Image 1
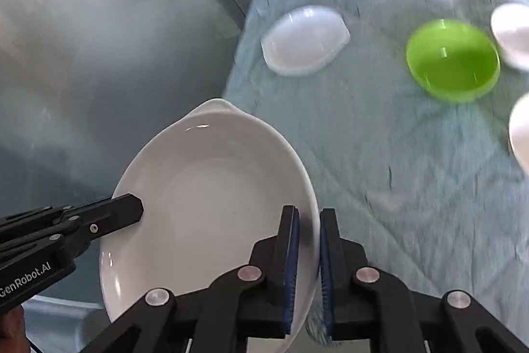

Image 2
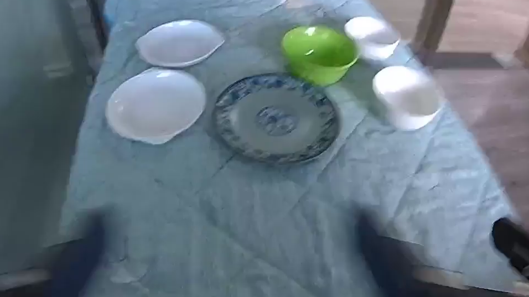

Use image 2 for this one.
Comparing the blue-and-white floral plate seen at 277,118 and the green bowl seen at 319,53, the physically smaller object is the green bowl.
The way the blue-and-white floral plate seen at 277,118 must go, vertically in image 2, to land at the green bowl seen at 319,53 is up.
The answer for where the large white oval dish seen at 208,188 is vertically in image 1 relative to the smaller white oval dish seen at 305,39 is down.
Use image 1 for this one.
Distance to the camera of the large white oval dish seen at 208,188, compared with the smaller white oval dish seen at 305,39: closer.
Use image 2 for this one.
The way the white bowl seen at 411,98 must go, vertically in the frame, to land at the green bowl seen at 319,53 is up.
